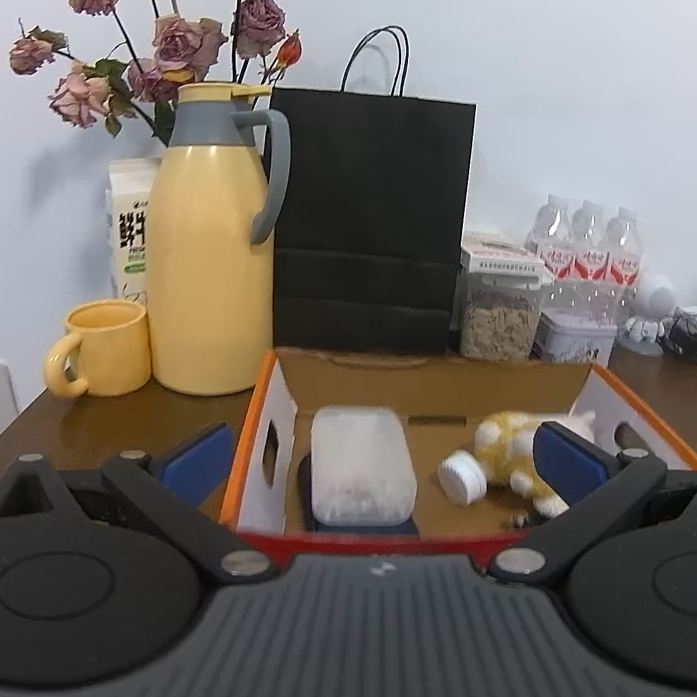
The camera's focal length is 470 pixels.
Moving sideways, through which edge could the yellow mug near (105,342) leave the frame after the shorter trip: right or left?
Left
Would the test x < width / 2 evaluate to true for the yellow mug near (105,342)?
Yes
